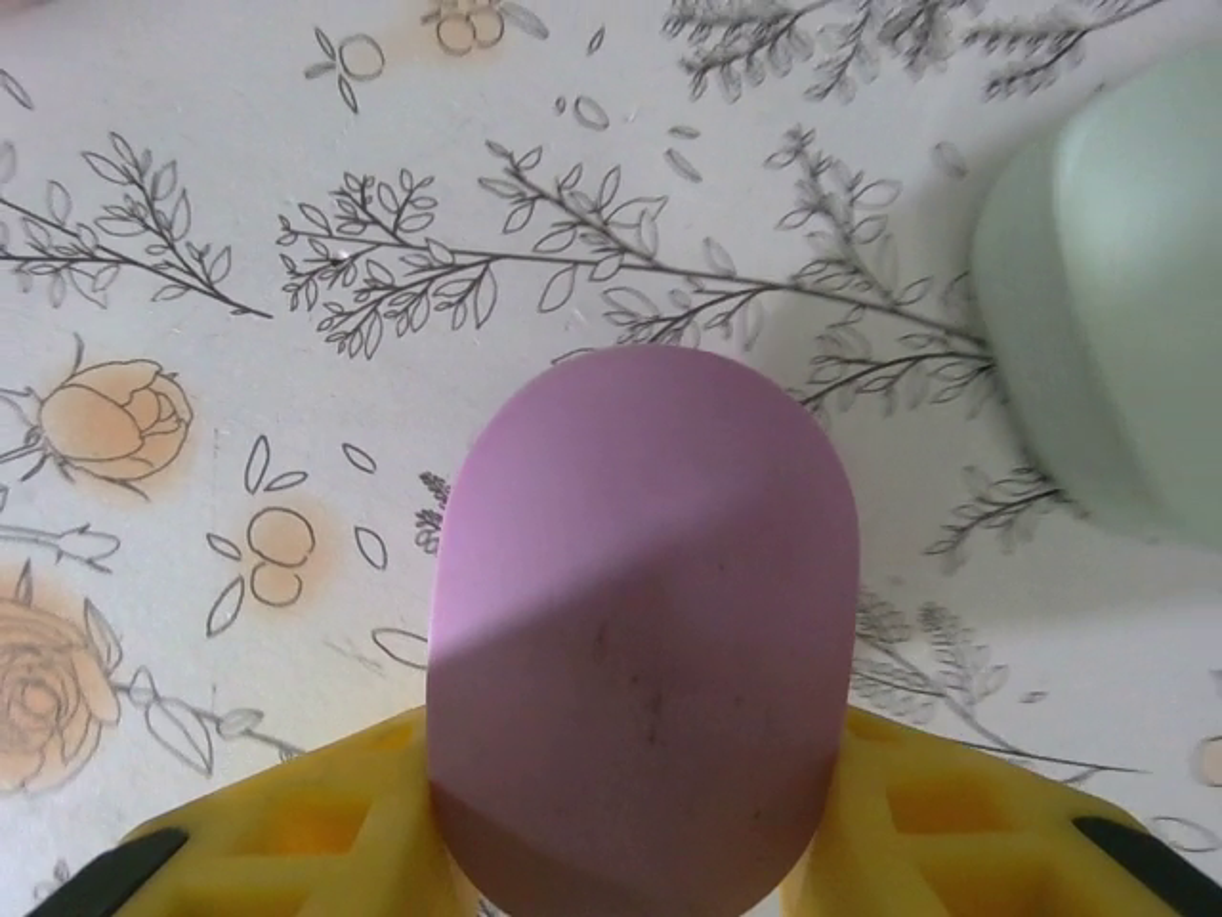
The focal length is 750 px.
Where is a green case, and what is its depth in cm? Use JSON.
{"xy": [1127, 287], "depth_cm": 8.0}
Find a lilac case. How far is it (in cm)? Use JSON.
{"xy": [644, 631], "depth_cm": 6.7}
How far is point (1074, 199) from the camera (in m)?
0.080
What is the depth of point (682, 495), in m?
0.067
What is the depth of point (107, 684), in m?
0.099
